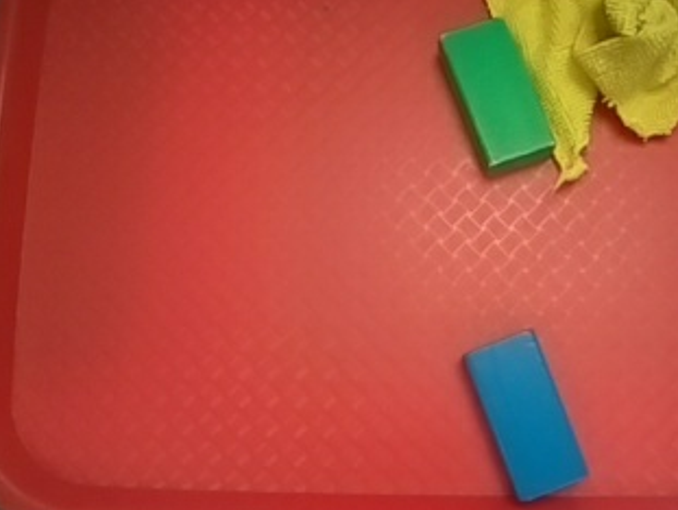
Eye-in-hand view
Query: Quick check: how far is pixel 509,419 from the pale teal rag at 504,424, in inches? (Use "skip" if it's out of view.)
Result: skip
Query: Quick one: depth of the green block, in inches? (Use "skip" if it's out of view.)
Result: 11.3
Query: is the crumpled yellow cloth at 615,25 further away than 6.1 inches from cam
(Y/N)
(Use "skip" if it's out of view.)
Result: Y
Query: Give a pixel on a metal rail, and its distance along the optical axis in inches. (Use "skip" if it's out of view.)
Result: skip
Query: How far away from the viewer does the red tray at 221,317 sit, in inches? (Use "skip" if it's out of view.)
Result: 11.5
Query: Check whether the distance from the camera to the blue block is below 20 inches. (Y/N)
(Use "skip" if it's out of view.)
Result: Y
